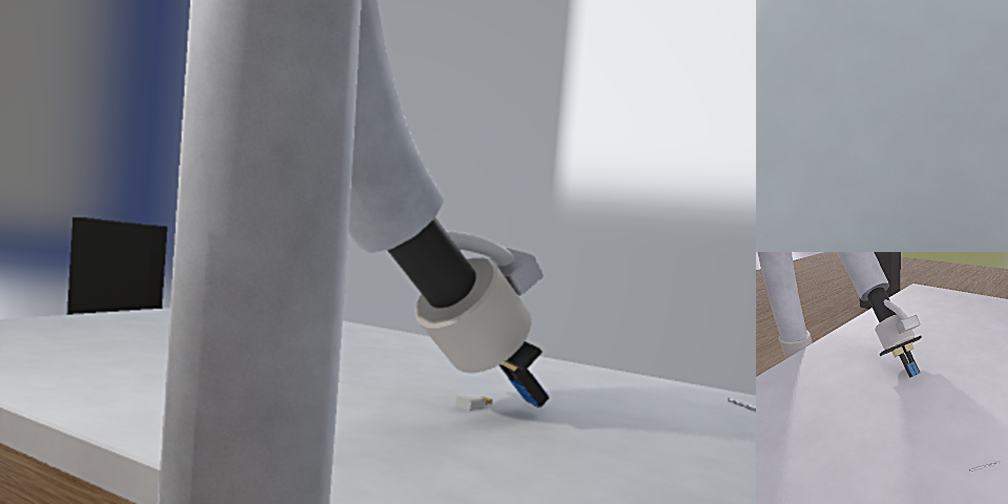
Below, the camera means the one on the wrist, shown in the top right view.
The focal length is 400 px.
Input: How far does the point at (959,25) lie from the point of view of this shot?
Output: 173 mm.
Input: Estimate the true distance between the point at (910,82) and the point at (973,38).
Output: 36 mm
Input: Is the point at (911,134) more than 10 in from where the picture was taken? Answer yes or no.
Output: No
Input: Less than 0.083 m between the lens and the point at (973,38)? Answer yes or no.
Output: No
